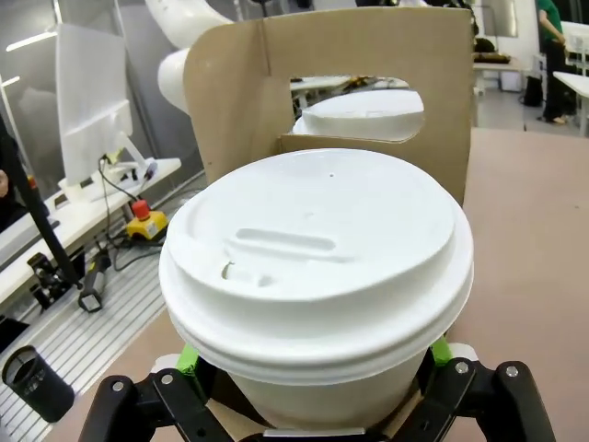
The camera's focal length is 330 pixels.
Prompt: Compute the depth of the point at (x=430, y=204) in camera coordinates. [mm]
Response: About 85 millimeters

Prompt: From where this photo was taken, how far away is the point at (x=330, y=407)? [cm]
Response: About 8.6 centimeters

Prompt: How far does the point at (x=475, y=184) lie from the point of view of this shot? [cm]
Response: About 42.3 centimeters

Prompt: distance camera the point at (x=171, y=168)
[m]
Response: About 0.925 meters

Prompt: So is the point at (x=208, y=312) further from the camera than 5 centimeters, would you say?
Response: Yes

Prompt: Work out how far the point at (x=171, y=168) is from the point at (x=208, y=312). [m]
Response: About 0.936 meters

